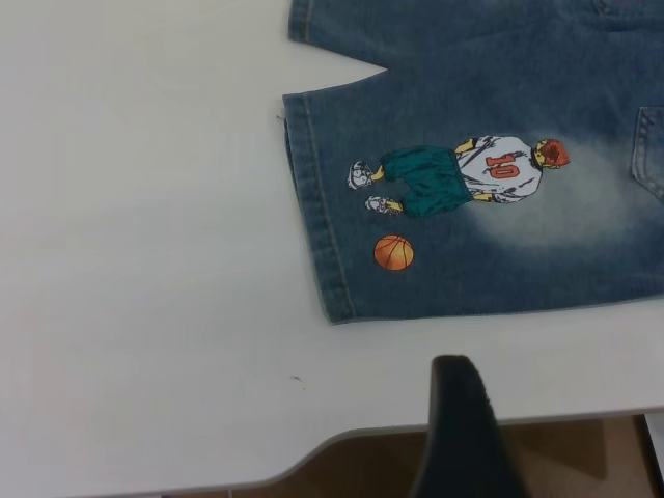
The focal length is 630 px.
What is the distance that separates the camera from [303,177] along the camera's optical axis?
47.1cm

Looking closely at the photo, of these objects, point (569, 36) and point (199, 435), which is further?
point (569, 36)

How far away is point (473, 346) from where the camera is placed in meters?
0.406

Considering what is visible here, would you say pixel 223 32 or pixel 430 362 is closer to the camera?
pixel 430 362

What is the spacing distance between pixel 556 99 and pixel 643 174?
89 millimetres

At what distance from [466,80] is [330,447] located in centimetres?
30.5

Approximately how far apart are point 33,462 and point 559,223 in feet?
1.210

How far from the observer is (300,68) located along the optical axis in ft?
1.748

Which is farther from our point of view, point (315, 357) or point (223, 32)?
point (223, 32)

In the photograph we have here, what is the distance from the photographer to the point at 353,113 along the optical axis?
1.638ft

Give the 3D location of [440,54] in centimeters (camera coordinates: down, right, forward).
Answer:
(-16.5, 8.2, 52.3)

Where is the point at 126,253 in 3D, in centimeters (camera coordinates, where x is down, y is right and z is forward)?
(-0.1, -15.0, 44.7)

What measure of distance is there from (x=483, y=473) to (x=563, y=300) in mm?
358

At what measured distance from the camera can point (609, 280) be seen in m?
0.425

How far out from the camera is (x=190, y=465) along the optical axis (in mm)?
373

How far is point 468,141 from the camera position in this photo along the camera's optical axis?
48.1cm

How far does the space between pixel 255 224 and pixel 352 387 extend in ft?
0.458

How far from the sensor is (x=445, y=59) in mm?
521

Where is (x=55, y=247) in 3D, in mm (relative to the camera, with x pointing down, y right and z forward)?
(-6, -200, 452)

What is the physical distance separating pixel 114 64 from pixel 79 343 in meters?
0.255

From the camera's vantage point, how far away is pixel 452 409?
10.6 cm
